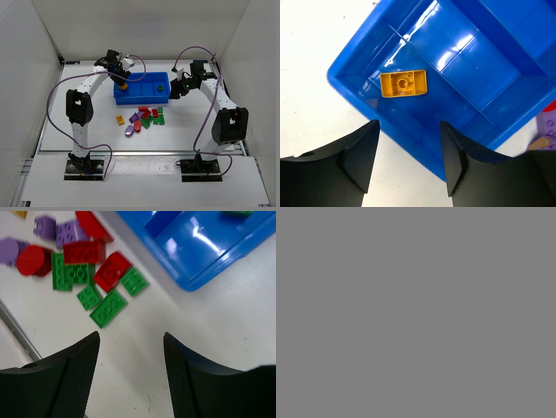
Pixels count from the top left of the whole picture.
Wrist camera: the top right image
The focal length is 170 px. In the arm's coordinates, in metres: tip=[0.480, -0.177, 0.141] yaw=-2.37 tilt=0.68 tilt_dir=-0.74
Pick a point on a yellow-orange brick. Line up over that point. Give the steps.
Yellow-orange brick: pixel (403, 83)
Going straight down, the gripper lands at: (415, 100)
Error right in the picture ≈ -0.014 m
Error up in the picture ≈ 0.029 m
Picture right, in the arm's axes = (cos(yaw), sin(yaw)) = (cos(-2.37), sin(-2.37)) = (-0.717, -0.697)
Picture up, in the arm's axes = (-sin(yaw), cos(yaw)) = (0.697, -0.717)
Move = error right * picture right + error up * picture up = -0.014 * (-0.717, -0.697) + 0.029 * (0.697, -0.717) = (0.030, -0.011) m
New position = tip + move = (0.480, -0.177) + (0.030, -0.011) = (0.510, -0.188) m
Length of the move = sqrt(0.030^2 + (-0.011)^2) = 0.032 m
Already lined up (within 0.02 m)? 0.032 >= 0.02, so no
